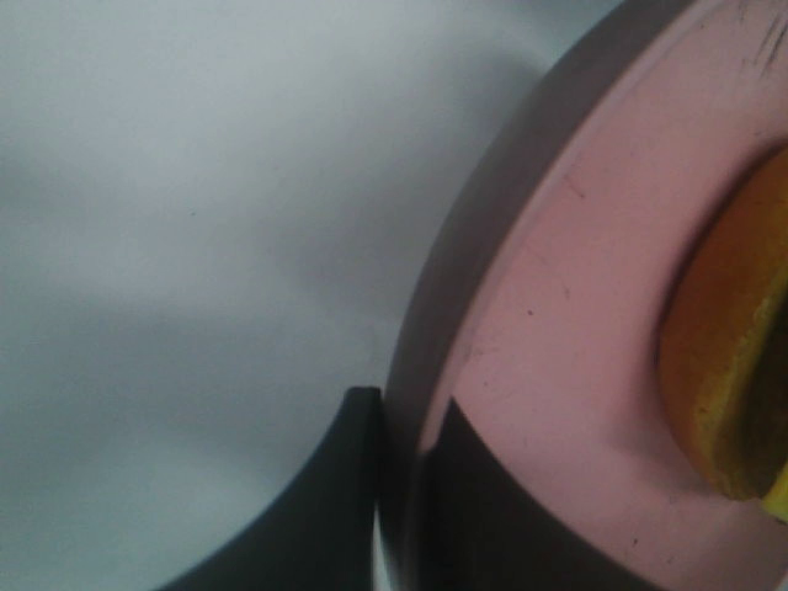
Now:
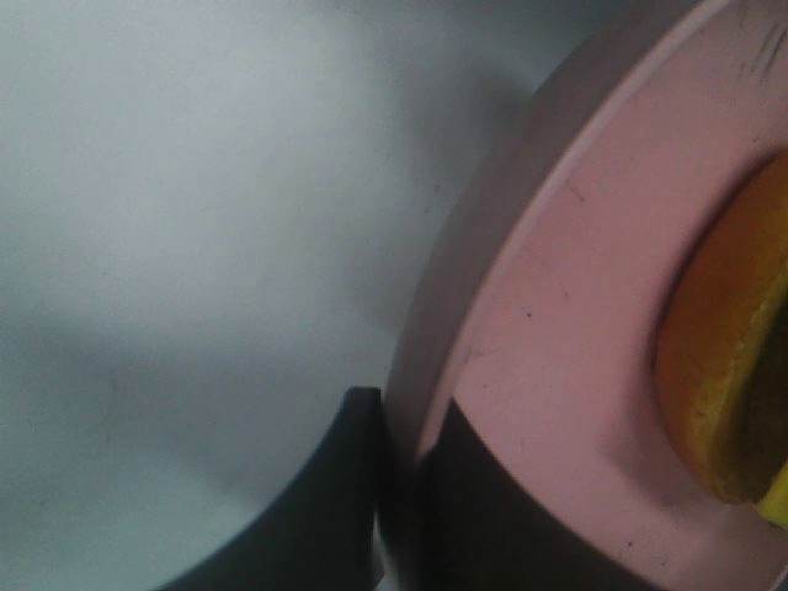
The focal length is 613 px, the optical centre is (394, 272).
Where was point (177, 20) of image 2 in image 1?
[372, 36]
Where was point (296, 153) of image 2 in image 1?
[468, 116]
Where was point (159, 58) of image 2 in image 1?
[364, 73]
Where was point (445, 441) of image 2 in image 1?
on the gripper
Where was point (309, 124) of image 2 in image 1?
[475, 88]
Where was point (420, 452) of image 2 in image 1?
on the gripper
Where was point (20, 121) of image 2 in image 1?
[282, 159]
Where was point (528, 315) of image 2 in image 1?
moved
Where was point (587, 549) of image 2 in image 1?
on the gripper
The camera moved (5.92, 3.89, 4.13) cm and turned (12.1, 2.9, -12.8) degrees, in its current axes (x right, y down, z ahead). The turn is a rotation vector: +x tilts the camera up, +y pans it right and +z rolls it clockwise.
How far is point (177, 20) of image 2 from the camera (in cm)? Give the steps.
In image 1: (372, 36)
Lens distortion: small
Corrected for the turn = (372, 36) rotated by (-12.1, -2.9, 12.8) degrees = (379, 172)
Parallax in x = 379 - 177 = 202 px
Pixels from centre = 379 - 394 = -15 px
Depth = (focal length × move right - pixels from centre × move ahead) / parallax = (613 × 5.92 - (-15) × 4.13) / 202 = (3628.96 - (-61.95)) / 202 = 3690.91 / 202 = 18.3 cm
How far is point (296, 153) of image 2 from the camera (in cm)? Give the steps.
In image 1: (468, 116)
Lens distortion: small
Corrected for the turn = (468, 116) rotated by (-12.1, -2.9, 12.8) degrees = (453, 264)
Parallax in x = 453 - 296 = 157 px
Pixels from centre = 453 - 394 = 59 px
Depth = (focal length × move right - pixels from centre × move ahead) / parallax = (613 × 5.92 - 59 × 4.13) / 157 = (3628.96 - 243.67) / 157 = 3385.29 / 157 = 21.6 cm
